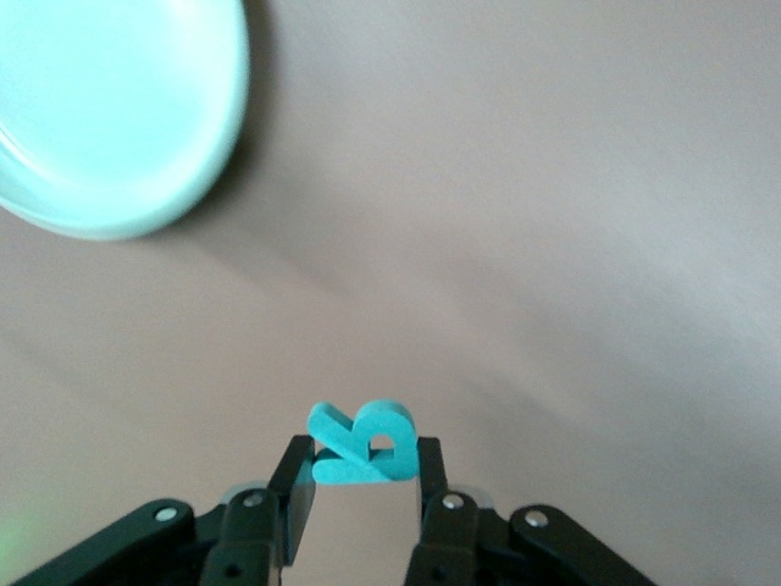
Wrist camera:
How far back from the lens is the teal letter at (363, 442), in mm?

148 mm.

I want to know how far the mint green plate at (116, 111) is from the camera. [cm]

26.0 cm.

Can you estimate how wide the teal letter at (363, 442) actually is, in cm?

3.1 cm.

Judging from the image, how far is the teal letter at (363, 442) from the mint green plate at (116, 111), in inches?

9.3 in.

